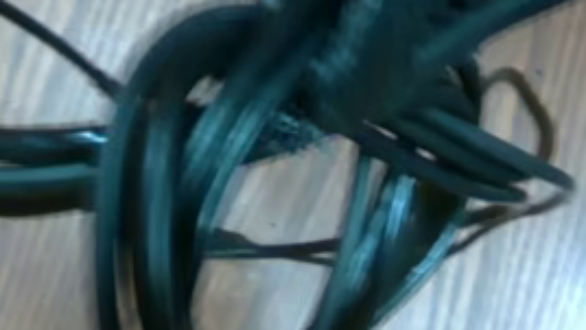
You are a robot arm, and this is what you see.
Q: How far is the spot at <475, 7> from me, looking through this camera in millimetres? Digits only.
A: 106
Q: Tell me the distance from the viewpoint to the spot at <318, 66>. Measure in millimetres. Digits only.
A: 100
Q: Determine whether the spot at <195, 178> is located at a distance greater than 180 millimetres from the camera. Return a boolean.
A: False
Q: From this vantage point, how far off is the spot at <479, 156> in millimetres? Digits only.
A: 133
